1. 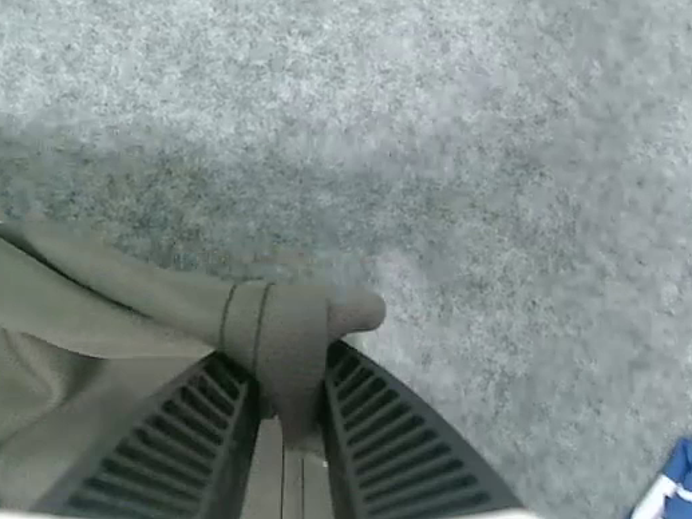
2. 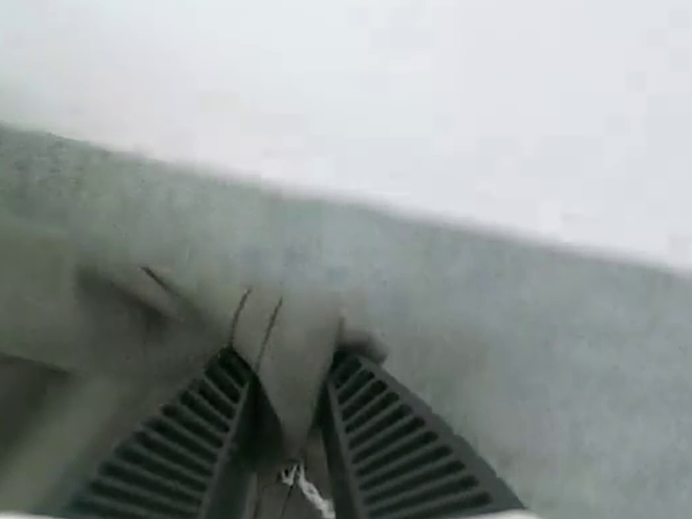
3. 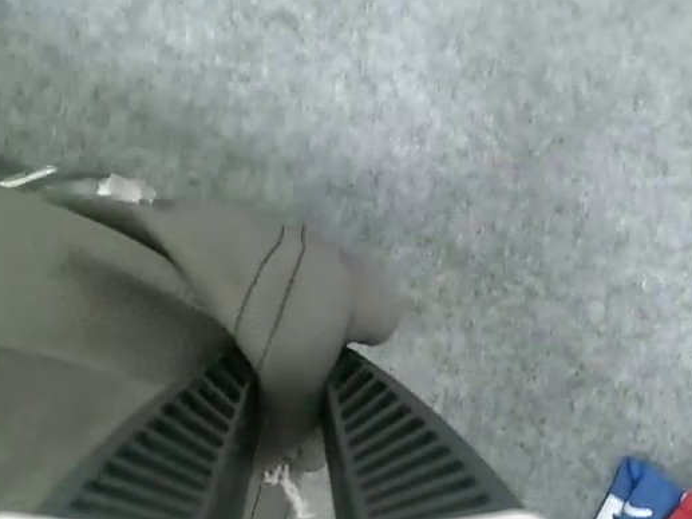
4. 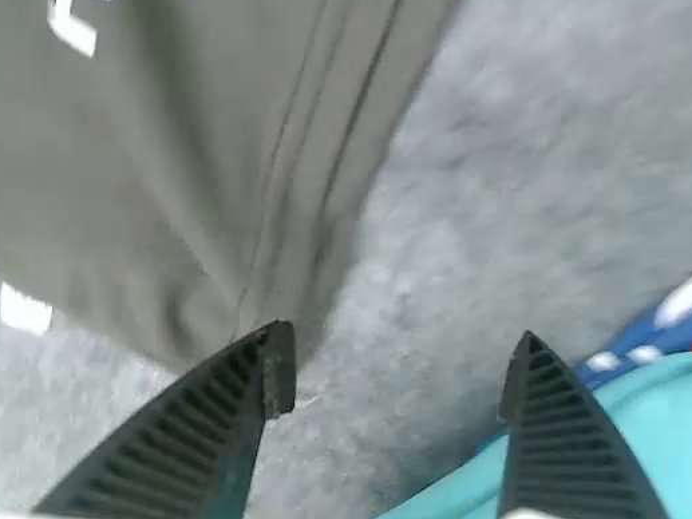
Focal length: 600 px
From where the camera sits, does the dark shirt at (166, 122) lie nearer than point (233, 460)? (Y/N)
N
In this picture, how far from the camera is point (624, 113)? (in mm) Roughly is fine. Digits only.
179
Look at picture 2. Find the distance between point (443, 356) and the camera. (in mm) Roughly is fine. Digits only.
334
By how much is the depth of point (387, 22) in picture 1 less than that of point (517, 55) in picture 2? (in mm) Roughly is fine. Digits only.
86
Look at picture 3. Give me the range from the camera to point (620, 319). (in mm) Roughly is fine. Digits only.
255
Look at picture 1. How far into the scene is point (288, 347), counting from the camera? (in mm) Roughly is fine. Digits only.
121
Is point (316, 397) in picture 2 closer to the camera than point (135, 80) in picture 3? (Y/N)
Y
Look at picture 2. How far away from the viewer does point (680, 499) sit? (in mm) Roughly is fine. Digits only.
325
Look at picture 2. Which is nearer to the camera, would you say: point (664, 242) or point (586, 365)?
point (586, 365)
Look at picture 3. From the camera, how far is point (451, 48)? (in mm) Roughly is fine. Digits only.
255
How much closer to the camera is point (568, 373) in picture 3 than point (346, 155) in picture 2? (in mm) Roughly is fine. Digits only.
122
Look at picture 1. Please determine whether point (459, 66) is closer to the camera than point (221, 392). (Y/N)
N
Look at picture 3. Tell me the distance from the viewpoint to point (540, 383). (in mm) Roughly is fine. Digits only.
243
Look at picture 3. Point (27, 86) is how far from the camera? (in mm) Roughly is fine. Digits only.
217
